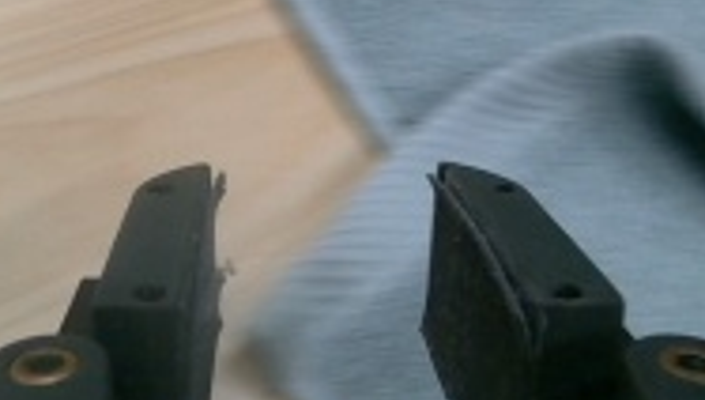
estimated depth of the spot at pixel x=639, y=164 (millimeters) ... 194
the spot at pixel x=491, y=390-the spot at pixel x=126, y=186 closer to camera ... spot at pixel x=491, y=390
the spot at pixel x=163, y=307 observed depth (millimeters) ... 72
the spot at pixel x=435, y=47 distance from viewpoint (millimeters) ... 192
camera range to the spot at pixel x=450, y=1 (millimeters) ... 202
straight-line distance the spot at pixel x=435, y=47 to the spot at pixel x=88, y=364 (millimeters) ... 141
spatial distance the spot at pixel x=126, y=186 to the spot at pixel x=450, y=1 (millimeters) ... 100
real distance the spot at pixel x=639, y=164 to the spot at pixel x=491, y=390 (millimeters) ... 123
